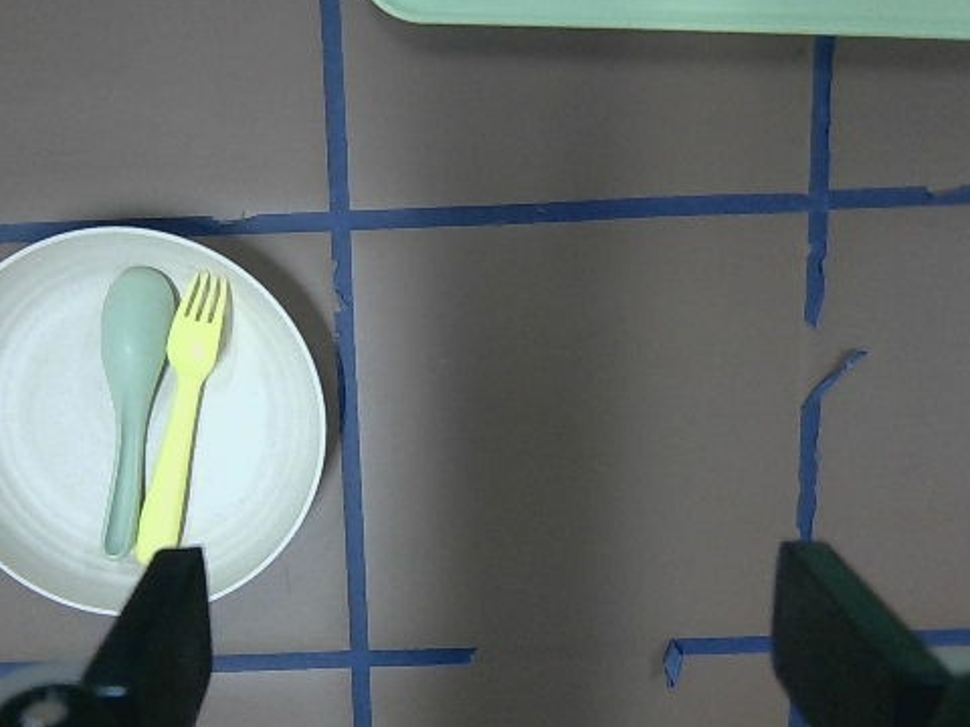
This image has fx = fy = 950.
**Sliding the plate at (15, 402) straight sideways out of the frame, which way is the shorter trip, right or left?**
left

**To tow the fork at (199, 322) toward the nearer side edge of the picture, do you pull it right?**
no

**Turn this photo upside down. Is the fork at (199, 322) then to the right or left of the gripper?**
right

